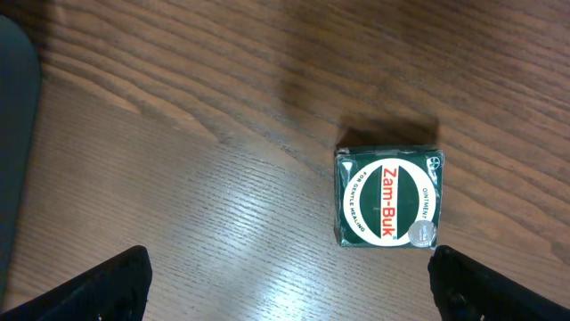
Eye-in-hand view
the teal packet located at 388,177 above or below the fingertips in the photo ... Above.
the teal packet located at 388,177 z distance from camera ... 17.4 centimetres.
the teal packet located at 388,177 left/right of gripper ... Right.
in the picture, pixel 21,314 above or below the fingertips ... Below.
